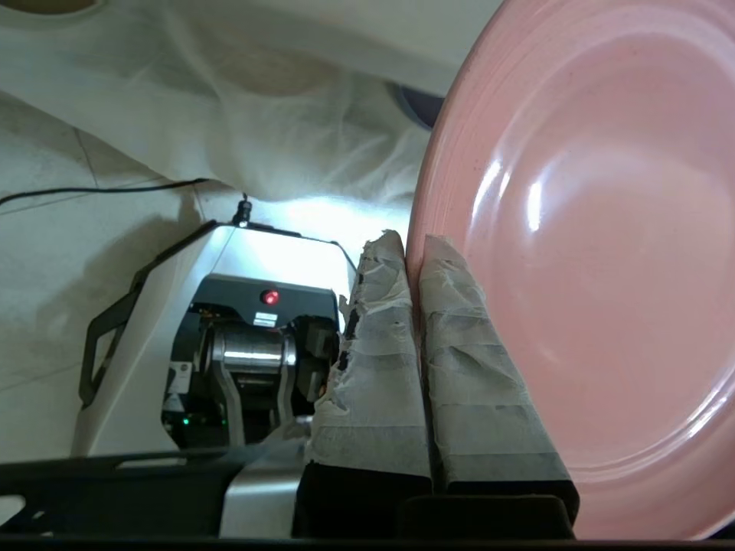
- the surface at 143,105 or the surface at 121,364 farther away: the surface at 121,364
- the surface at 641,94 depth: 160 millimetres
- depth margin the surface at 242,169 over the surface at 130,113: 147 millimetres
- sensor-to-surface at 153,415 distance: 877 millimetres
- distance the surface at 641,94 to the surface at 242,169: 706 millimetres
- the surface at 622,203 distance to camera: 170 millimetres
- Distance (the surface at 121,364, the surface at 153,415): 110 millimetres
